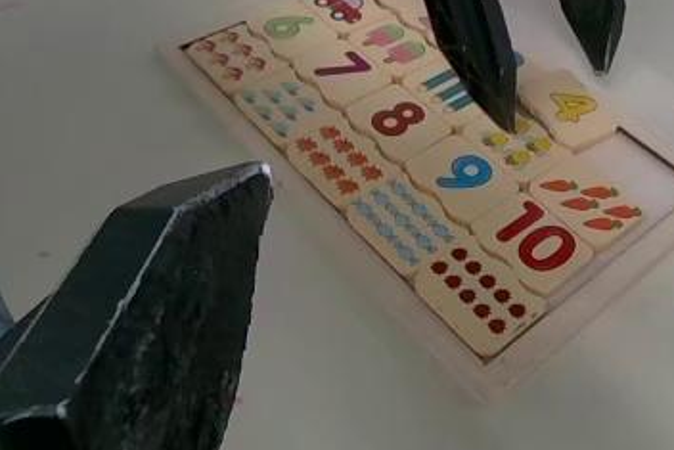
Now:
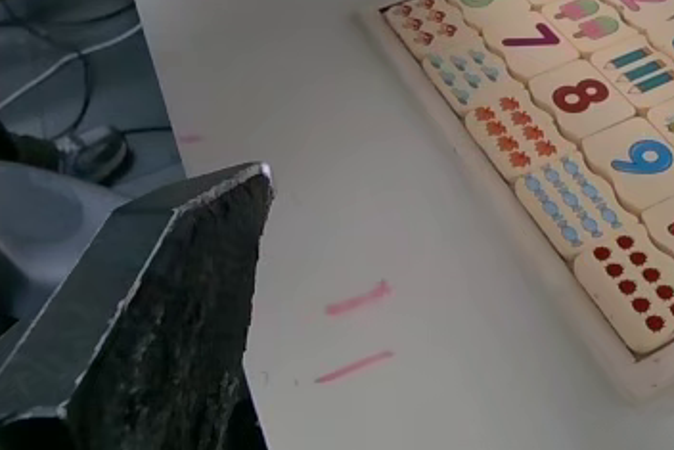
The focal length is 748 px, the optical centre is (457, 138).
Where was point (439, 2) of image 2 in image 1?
[243, 36]
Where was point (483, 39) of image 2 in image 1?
[294, 70]
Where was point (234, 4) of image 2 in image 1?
[10, 49]
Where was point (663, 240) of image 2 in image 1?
[493, 247]
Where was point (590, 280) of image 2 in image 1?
[432, 295]
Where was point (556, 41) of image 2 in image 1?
[367, 67]
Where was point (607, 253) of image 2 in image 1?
[445, 267]
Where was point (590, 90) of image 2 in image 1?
[407, 113]
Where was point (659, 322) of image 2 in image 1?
[501, 325]
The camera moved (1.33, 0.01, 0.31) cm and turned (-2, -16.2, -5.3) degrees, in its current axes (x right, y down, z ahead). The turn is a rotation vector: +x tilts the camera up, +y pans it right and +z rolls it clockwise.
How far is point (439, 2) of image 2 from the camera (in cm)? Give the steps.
Match in image 1: (243, 36)
Lens distortion: small
With the camera's turn undone = (243, 36) rotated by (2, 16.2, 5.3) degrees = (470, 4)
Shift in x = 470 - 439 = 31 px
Pixels from centre = 470 - 457 = 13 px
Depth = (focal length × move right - pixels from centre × move ahead) / shift = (748 × 1.33 - 13 × 0.31) / 31 = (994.84 - 4.03) / 31 = 990.81 / 31 = 32.0 cm
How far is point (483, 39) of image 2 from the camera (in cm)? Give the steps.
Match in image 1: (294, 70)
Lens distortion: small
With the camera's turn undone = (294, 70) rotated by (2, 16.2, 5.3) degrees = (516, 40)
Shift in x = 516 - 483 = 33 px
Pixels from centre = 516 - 457 = 59 px
Depth = (focal length × move right - pixels from centre × move ahead) / shift = (748 × 1.33 - 59 × 0.31) / 33 = (994.84 - 18.29) / 33 = 976.55 / 33 = 29.6 cm
